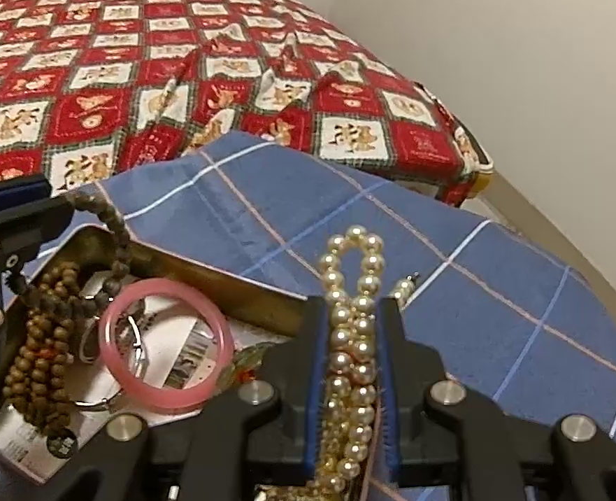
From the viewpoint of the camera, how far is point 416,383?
0.084 metres

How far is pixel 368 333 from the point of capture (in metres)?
0.119

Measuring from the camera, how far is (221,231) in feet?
1.042

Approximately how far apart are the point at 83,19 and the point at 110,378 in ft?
2.497

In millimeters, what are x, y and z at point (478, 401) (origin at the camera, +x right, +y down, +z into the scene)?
(32, 30, 75)

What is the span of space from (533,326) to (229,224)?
24.6 cm

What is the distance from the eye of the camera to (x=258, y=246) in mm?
316

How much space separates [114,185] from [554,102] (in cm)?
132.0

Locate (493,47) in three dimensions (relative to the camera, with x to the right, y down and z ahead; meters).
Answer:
(0.661, -0.719, 1.308)

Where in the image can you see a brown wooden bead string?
(43, 355)

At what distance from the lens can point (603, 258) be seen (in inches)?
43.85

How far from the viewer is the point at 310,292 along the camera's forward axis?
0.296 m

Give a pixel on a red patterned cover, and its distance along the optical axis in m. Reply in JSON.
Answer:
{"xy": [116, 61], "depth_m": 0.497}

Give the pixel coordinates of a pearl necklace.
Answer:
(354,355)

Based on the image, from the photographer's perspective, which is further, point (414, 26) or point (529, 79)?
point (414, 26)

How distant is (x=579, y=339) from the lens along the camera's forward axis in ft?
0.935

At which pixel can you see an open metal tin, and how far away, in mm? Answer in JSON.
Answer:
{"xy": [193, 278], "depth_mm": 250}

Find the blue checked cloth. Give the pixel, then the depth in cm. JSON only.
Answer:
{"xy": [500, 285], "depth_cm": 32.1}

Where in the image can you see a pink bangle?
(165, 345)

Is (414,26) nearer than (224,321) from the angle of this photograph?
No

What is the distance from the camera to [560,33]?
104.5cm

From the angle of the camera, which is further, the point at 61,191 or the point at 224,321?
the point at 61,191

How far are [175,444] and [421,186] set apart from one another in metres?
0.468
